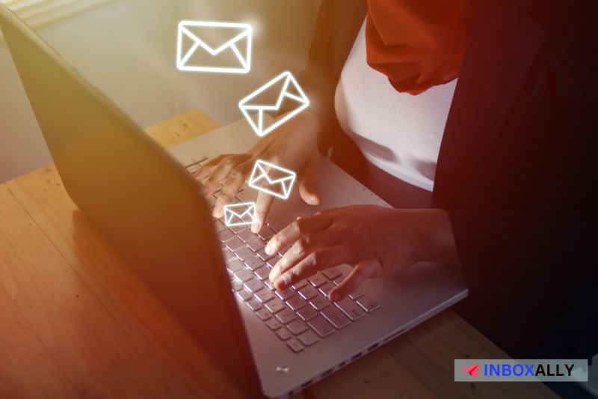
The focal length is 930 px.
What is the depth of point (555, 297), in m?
1.102
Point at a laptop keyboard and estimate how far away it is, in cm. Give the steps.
Position in the image: (291, 302)
Endpoints: (187, 169), (339, 329)
Apparent size = √((339 − 187)² + (329 − 169)²) = 221 px
True size ≈ 25.4 cm
Distance from the camera = focal length × true size ÷ apparent size = 930 × 25.4 ÷ 221 = 106.9 cm
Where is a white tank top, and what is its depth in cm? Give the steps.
Position in the image: (392, 119)
Endpoints: (345, 62), (435, 170)
Apparent size = √((435 − 345)² + (170 − 62)²) = 141 px
True size ≈ 20.0 cm
Distance from the camera = focal length × true size ÷ apparent size = 930 × 20.0 ÷ 141 = 131.9 cm
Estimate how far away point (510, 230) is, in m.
1.096
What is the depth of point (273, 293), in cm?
106.9
